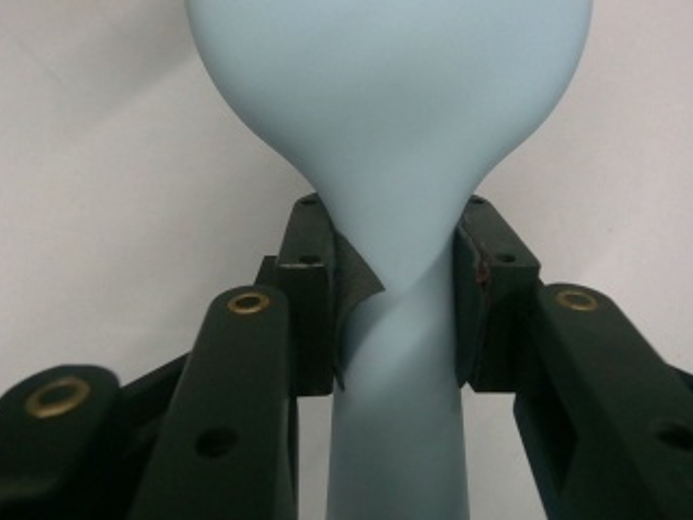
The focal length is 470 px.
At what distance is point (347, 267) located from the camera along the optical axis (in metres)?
0.095

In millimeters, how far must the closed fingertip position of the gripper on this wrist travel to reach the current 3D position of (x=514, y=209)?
79

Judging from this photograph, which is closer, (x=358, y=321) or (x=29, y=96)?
(x=358, y=321)

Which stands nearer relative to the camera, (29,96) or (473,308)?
(473,308)

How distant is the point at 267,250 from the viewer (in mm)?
161

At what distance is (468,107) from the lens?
75 millimetres

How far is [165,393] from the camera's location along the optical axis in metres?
0.071

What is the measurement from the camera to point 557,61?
7.5 centimetres

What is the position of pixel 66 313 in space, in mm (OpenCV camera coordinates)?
(-91, 17, 155)

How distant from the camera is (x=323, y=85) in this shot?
72mm

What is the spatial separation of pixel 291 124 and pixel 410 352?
0.155 feet

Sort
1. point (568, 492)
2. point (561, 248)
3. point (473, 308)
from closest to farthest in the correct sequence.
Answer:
point (568, 492) < point (473, 308) < point (561, 248)

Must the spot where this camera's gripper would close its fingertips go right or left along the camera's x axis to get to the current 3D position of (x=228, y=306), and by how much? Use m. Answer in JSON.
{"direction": "left", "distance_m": 0.028}

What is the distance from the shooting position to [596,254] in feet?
0.531

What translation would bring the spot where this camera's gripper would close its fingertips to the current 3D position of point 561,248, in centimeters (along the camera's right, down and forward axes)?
(6.7, 0.0, 5.5)

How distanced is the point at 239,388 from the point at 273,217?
4.33 inches

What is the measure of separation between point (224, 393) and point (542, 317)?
0.050 m

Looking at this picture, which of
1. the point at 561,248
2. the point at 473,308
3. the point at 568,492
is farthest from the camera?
the point at 561,248

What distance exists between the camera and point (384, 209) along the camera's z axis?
0.088 metres

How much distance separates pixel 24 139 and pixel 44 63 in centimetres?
3.1

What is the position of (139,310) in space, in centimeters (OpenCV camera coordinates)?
(-6.7, 1.7, 15.6)

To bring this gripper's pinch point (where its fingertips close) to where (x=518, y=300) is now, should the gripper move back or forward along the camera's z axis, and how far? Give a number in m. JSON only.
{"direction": "back", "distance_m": 0.027}

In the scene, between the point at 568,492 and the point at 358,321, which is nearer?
the point at 568,492

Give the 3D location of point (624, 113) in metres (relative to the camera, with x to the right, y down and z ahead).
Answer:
(0.107, -0.056, 0.176)

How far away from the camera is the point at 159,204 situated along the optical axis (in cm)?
16.4

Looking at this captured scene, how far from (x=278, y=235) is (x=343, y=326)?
0.241ft

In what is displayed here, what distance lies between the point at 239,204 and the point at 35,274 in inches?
2.75
